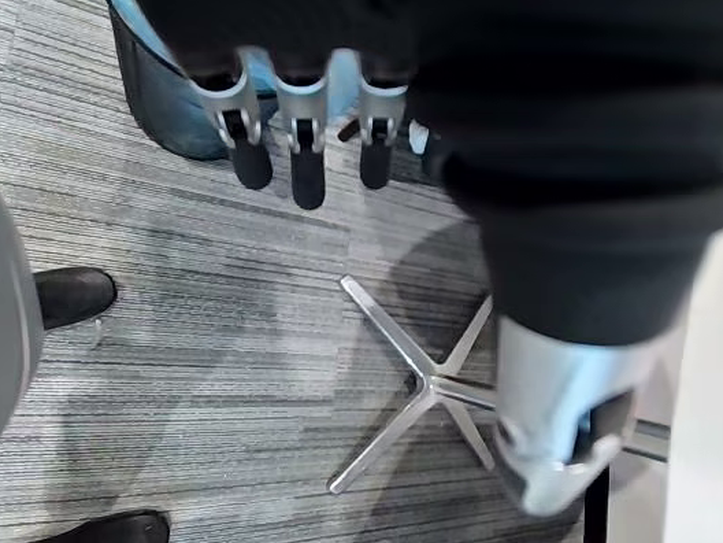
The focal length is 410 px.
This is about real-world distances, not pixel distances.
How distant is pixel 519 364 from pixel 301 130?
109mm

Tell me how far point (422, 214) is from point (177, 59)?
68.3 centimetres

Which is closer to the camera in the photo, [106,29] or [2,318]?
[2,318]

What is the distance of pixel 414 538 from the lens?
68.4 centimetres

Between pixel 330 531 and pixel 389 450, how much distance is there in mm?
145

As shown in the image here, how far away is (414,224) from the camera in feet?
2.385

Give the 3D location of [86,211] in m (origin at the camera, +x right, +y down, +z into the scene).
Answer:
(-0.333, -0.072, 0.498)

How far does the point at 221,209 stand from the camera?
573mm

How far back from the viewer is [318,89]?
122 millimetres

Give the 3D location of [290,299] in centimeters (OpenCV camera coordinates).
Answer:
(-10.5, 4.2, 61.3)

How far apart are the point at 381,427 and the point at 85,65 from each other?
64.7cm

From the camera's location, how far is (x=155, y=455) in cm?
51.8

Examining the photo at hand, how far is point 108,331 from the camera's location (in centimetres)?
50.3

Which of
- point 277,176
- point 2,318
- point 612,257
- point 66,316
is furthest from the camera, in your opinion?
point 277,176

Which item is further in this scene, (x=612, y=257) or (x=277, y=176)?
(x=277, y=176)

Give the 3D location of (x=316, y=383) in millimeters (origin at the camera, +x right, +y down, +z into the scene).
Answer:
(-67, 169, 623)

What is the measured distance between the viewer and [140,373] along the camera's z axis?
516 millimetres

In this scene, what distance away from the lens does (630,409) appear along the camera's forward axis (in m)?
0.066

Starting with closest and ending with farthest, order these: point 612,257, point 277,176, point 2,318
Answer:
point 612,257, point 2,318, point 277,176

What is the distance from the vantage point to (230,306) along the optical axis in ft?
1.877

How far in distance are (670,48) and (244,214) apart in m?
0.583

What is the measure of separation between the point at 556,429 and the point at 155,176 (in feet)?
1.887

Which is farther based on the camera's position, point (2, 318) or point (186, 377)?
point (186, 377)
